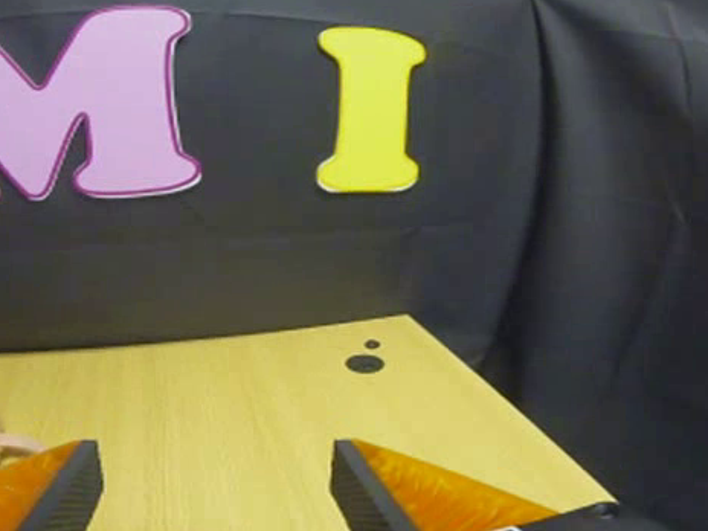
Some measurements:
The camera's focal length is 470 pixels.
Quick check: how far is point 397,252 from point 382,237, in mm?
Around 46 mm.
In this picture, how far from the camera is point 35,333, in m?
0.53 m.
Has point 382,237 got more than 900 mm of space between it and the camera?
no
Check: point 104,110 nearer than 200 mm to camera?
no
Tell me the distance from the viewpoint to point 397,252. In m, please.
Point 397,252 sits about 0.74 m away.
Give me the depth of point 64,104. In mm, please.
Looks like 409 mm.
